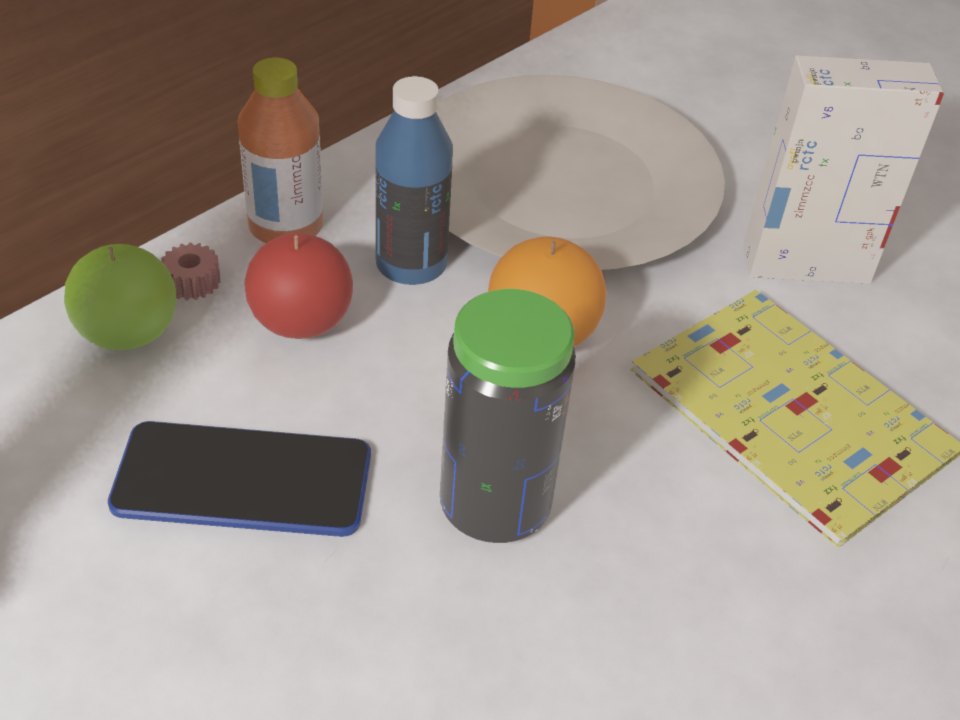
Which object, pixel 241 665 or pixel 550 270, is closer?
pixel 241 665

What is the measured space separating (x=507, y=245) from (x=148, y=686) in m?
0.42

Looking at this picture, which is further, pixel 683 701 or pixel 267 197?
pixel 267 197

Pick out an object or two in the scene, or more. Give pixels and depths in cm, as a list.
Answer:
- bottle (280, 155): 86.4 cm
- box (839, 167): 85.4 cm

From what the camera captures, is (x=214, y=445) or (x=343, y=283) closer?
(x=214, y=445)

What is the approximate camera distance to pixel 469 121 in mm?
1030

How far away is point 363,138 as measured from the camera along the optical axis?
1.02m

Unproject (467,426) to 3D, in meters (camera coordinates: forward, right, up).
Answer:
(0.673, -0.007, -0.037)

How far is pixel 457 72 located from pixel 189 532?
1.10 meters

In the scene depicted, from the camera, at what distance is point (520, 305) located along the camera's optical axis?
66.8 cm

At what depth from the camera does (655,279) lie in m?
0.92

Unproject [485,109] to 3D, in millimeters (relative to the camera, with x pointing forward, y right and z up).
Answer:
(1043, 5, 214)

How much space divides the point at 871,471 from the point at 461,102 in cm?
46.9

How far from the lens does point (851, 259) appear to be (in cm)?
91.5

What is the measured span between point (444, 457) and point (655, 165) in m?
0.40

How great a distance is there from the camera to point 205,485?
75.2 centimetres

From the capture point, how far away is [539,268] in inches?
31.96

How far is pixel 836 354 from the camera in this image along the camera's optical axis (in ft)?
2.83
